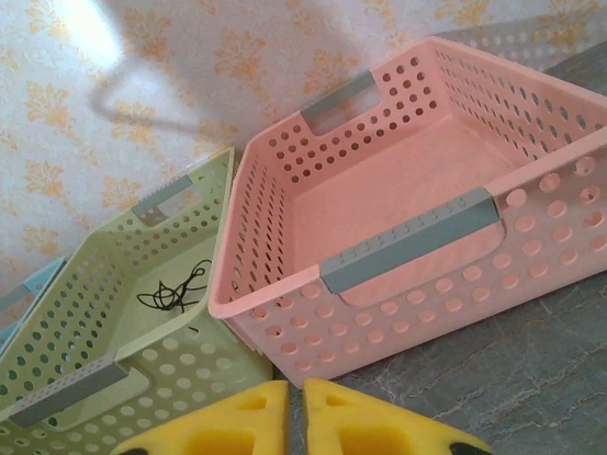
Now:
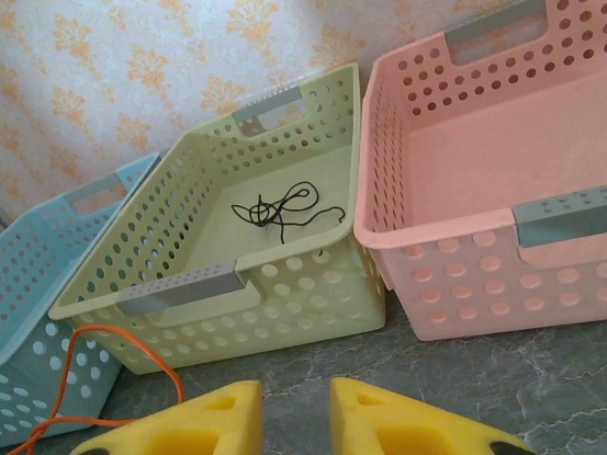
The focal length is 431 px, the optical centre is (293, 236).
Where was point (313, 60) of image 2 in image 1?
[196, 150]
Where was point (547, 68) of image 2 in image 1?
[391, 127]
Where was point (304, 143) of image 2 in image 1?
[204, 223]
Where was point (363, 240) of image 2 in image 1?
[212, 313]
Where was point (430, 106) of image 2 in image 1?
[305, 173]
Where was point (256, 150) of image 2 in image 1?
[160, 238]
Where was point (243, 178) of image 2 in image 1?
[153, 265]
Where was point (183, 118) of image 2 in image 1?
[88, 220]
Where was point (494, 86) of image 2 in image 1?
[353, 147]
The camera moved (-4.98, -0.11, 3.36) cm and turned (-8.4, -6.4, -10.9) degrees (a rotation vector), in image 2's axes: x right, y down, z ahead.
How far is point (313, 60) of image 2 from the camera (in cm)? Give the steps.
In image 1: (196, 150)
Lens distortion: small
Without the rotation = (196, 150) rotated by (8.4, 6.4, 10.9) degrees = (267, 71)
Parallax in x = 267 - 313 = -46 px
Pixels from centre = 267 - 293 = -26 px
Depth = (focal length × move right - pixels from centre × move ahead) / parallax = (431 × (-4.98) - (-26) × 3.36) / (-46) = (-2146.38 - (-87.36)) / (-46) = -2059.02 / (-46) = 44.8 cm
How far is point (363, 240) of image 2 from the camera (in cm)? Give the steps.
In image 1: (212, 313)
Lens distortion: small
Without the rotation = (212, 313) rotated by (8.4, 6.4, 10.9) degrees = (255, 237)
Parallax in x = 255 - 363 = -108 px
Pixels from centre = 255 - 293 = -38 px
Depth = (focal length × move right - pixels from centre × move ahead) / parallax = (431 × (-4.98) - (-38) × 3.36) / (-108) = (-2146.38 - (-127.68)) / (-108) = -2018.7 / (-108) = 18.7 cm
